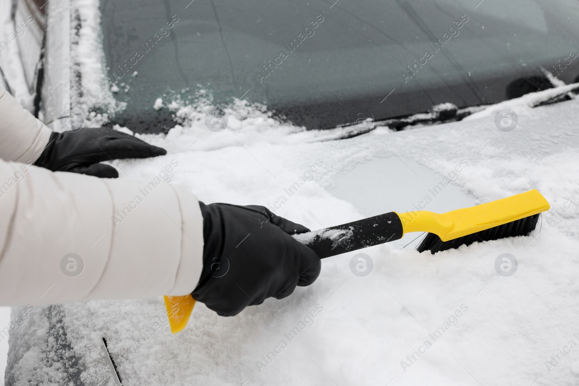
Q1. I'd like the distance from the camera to the black brush handle. (in centimeters) Answer in JSON.
A1. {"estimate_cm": 53.6}

Q2. Distance from camera to the yellow plastic scraper at pixel (402, 224): does it exceed 23 cm? Answer in JSON.
A2. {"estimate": true}

Q3. Compare the depth of the black bristle and the spot at pixel (227, 69); which is closer to the camera? Answer in JSON.
A3. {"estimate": "black bristle"}

Q4. How far back from the lens is the black glove at pixel (93, 151)? (in centimeters) Answer in JSON.
A4. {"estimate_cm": 65.8}

